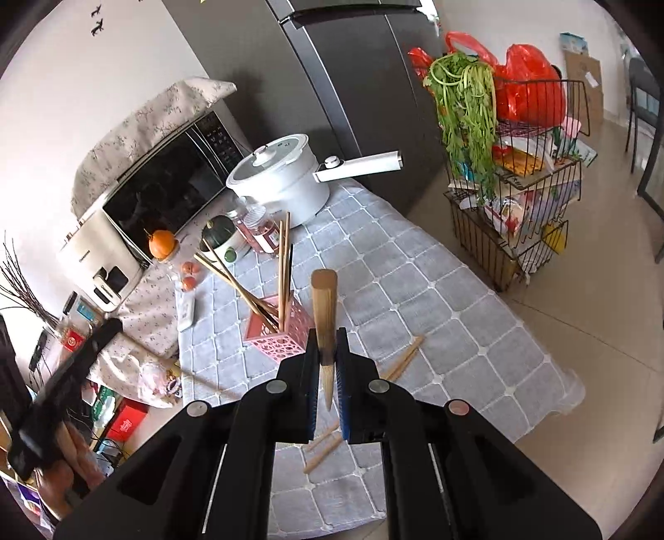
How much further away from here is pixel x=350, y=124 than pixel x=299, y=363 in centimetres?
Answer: 51.1 cm
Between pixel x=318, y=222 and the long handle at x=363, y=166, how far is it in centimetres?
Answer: 17.5 cm
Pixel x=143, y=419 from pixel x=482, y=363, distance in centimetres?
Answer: 131.7 cm
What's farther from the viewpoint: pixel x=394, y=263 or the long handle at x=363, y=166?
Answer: The long handle at x=363, y=166
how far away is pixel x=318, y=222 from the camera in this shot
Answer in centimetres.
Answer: 61.3 cm
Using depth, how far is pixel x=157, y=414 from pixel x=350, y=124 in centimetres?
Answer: 131.5 cm
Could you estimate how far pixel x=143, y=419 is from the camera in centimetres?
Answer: 81.8 cm
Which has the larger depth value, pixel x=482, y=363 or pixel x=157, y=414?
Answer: Pixel x=157, y=414
